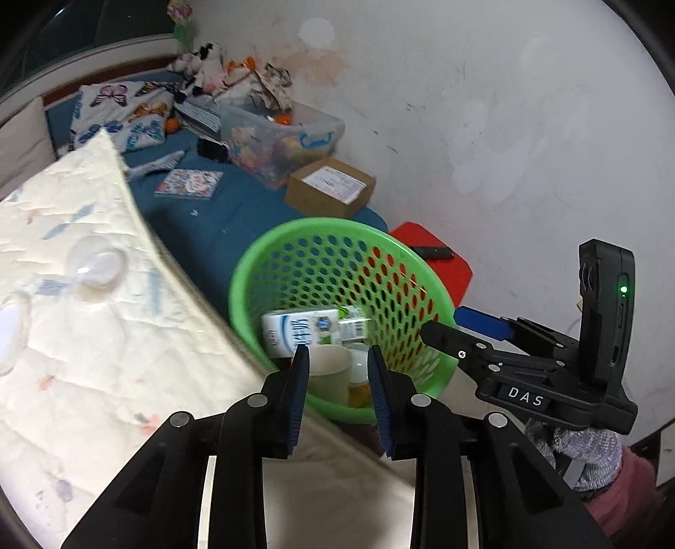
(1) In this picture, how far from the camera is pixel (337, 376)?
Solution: 31.2 centimetres.
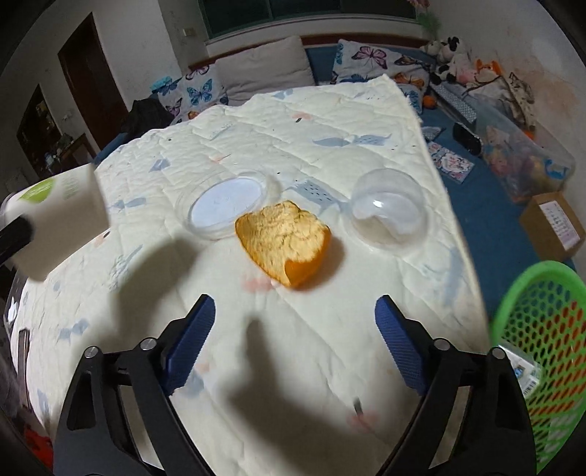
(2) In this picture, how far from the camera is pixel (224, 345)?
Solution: 12.6 centimetres.
